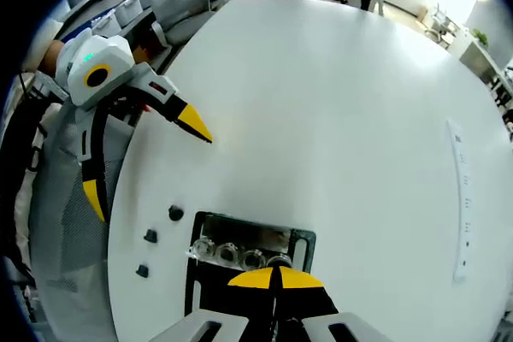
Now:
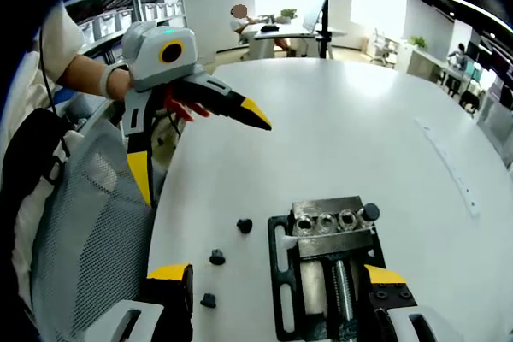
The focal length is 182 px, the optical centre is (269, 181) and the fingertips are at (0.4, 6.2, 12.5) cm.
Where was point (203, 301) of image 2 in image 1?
[138, 271]
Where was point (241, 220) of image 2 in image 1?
[173, 207]
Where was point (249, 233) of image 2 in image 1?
[178, 221]
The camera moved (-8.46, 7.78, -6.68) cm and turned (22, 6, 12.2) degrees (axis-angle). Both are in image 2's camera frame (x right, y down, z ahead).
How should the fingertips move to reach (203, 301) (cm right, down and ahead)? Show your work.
Same point in image 1: (138, 271)
Lens distortion: too large to triangulate
Depth ~ 15.8 cm
Right of the camera ~ -7.2 cm
Down from the camera ~ 13.2 cm
From the fingertips = (right, down, depth) - fingertips = (-7.2, 13.2, 15.8) - (0.4, 6.2, 12.5) = (-7.6, 7.0, 3.3) cm
Between the fingers? no
